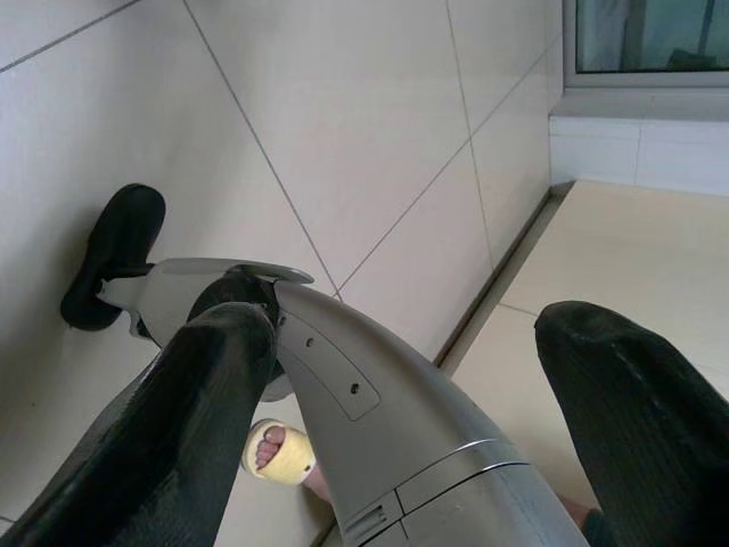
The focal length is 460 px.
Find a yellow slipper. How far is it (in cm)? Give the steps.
Location: (292, 464)
Endpoints: (271, 480), (289, 426)
Apparent size = sqrt((289 - 271)**2 + (480 - 426)**2) = 57 px
Actual size ~ 9.1 cm
Depth = focal length * actual size / apparent size = 460 * 9.1 / 57 = 73.4 cm
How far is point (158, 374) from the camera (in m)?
0.068
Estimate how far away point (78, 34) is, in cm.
49.7
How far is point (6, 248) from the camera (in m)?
0.491
